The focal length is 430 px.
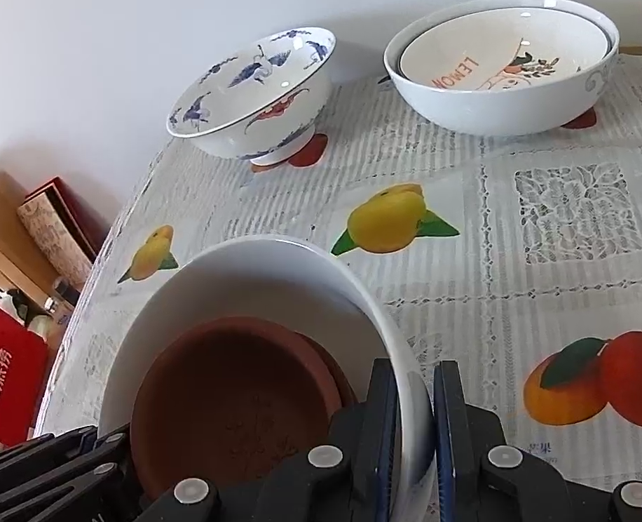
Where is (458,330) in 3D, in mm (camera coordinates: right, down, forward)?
(76, 40, 233)

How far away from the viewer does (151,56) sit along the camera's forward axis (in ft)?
1.639

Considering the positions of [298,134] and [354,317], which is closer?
[354,317]

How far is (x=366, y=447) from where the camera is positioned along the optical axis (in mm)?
81

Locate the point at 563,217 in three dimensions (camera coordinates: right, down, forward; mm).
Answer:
(155, -29, 247)

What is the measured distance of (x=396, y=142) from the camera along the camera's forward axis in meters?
0.363

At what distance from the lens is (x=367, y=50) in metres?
0.445

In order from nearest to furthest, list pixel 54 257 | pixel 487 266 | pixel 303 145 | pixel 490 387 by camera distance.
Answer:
pixel 490 387, pixel 487 266, pixel 303 145, pixel 54 257

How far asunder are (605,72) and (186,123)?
379 millimetres

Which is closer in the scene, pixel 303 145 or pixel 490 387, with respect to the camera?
pixel 490 387

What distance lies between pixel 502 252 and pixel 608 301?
7.4 cm

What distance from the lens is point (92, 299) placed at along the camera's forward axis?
1.368 ft

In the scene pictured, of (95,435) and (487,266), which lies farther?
(487,266)

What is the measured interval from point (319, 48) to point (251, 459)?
390 millimetres

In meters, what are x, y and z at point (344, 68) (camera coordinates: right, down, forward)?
(0.020, -0.222, 0.467)

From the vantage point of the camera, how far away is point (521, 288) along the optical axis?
0.231 metres

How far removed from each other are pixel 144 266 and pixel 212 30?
286 millimetres

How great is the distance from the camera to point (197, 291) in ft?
0.510

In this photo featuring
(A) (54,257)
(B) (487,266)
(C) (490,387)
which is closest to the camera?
(C) (490,387)

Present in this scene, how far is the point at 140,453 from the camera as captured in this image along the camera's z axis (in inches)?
4.60

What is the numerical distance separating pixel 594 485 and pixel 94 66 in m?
0.705

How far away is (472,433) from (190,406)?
0.093 metres

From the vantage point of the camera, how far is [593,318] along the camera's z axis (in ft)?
0.655
